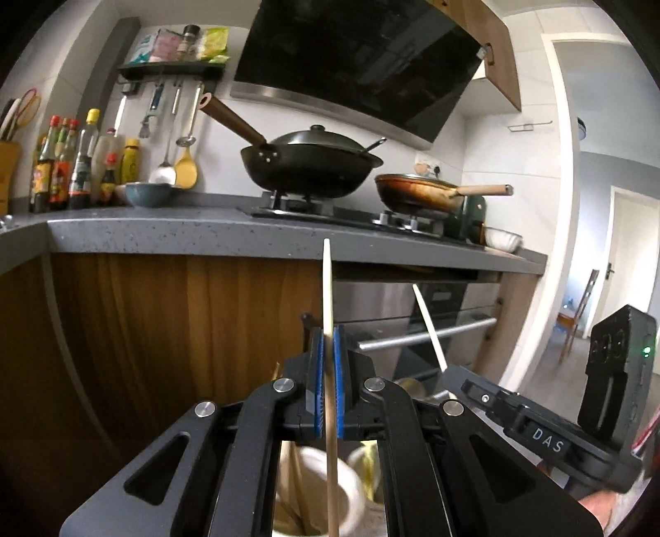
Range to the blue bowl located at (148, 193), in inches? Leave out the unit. 18
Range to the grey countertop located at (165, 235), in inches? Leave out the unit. 10
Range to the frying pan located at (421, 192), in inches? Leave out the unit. 27
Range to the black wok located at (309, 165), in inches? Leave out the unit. 20
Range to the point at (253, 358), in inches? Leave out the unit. 15
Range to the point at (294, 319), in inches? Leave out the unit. 16
